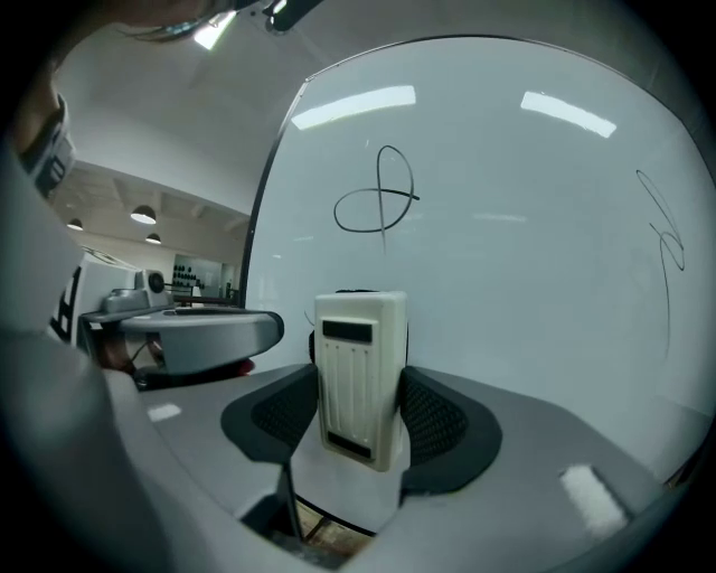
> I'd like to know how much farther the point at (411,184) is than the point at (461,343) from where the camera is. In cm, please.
2.7
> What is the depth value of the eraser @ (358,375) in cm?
8.2
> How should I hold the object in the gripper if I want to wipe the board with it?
Grip its sides firmly and keep its wiping face flat against the board.
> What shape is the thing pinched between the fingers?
A rectangular block with rounded corners
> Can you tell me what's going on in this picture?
A gripper with dark textured fingertips holds a pale rectangular object in front of a whiteboard with black marker scribbles, with hanging lamps in the background.
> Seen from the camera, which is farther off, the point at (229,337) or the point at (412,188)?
point at (412,188)
